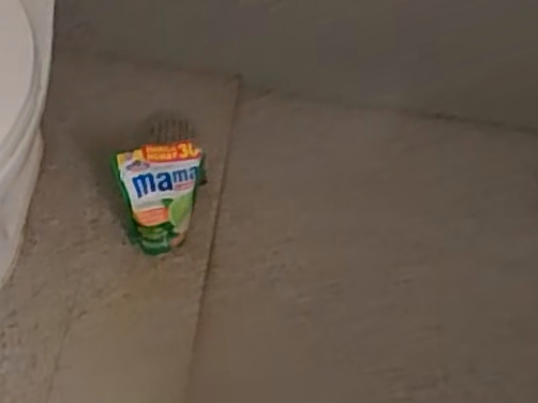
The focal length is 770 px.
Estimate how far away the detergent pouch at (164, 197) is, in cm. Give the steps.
Edge pixels: (157, 143), (157, 255)
Actual span ≈ 18.1 cm
Span in pixels = 255 − 143 = 112 px
Depth = focal length × actual span ÷ span in pixels = 770 × 18.1 ÷ 112 = 124.4 cm
